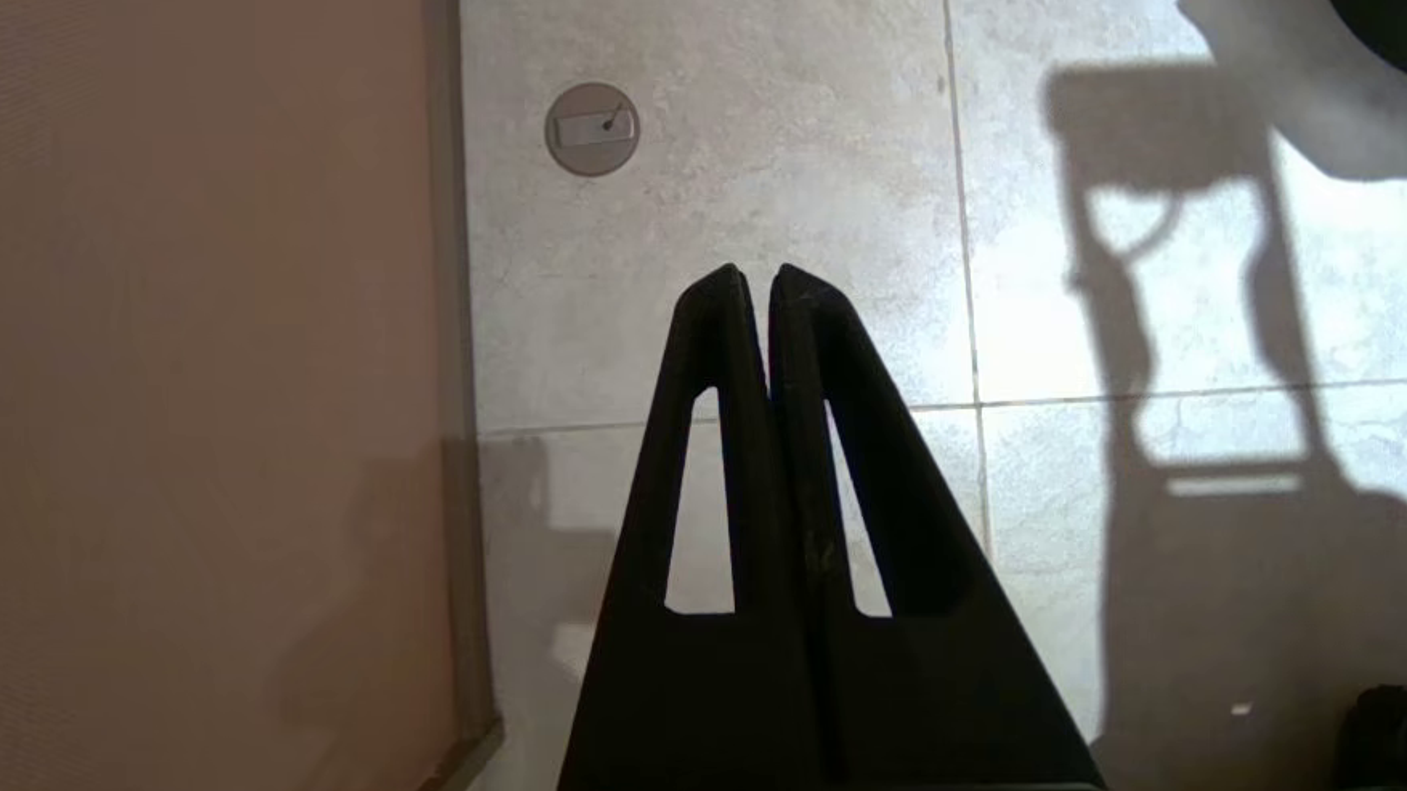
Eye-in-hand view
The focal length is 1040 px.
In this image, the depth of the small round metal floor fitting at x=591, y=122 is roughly 64.7 centimetres.
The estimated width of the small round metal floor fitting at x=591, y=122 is 5.9 centimetres.
